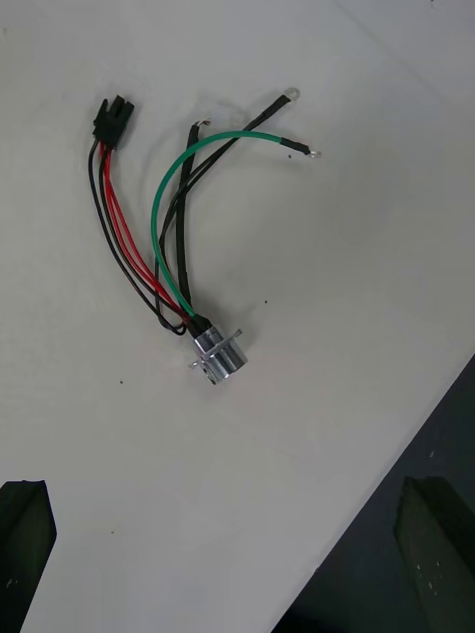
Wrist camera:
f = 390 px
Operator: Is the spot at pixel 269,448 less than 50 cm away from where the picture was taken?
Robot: Yes
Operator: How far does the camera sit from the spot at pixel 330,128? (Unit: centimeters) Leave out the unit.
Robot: 23.2
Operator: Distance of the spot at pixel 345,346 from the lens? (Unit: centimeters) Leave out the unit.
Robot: 27.1
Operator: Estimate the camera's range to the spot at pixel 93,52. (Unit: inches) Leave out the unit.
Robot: 7.9
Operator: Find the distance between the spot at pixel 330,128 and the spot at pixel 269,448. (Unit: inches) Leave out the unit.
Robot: 8.4
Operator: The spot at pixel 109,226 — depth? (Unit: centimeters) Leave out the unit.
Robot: 21.9
